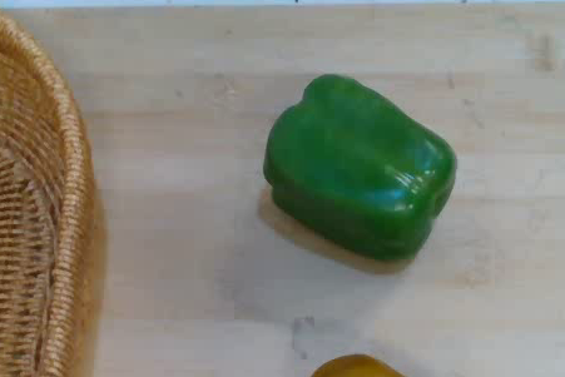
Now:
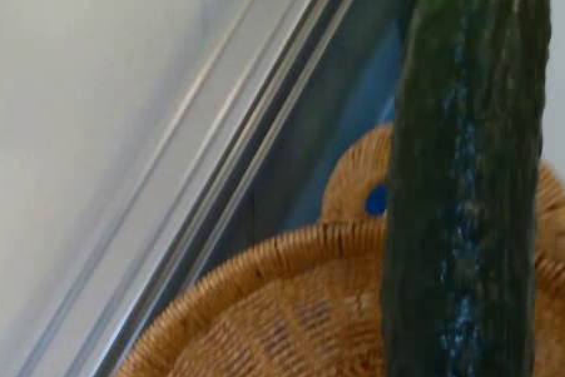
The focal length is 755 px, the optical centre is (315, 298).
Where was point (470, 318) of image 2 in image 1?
out of view
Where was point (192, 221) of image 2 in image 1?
out of view
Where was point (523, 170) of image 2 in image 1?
out of view
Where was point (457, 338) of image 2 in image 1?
out of view
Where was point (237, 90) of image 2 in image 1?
out of view
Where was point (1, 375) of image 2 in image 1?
out of view
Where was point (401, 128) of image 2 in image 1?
out of view
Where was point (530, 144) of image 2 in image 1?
out of view
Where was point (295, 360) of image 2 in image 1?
out of view
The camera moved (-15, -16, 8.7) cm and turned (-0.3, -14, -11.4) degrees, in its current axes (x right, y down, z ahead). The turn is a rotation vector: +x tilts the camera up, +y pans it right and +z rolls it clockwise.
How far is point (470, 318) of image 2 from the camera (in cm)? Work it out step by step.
Match in image 1: out of view, so can't triangulate
Estimated depth ≈ 15.2 cm
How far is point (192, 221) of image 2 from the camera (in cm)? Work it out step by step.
Match in image 1: out of view, so can't triangulate
Estimated depth ≈ 49.0 cm
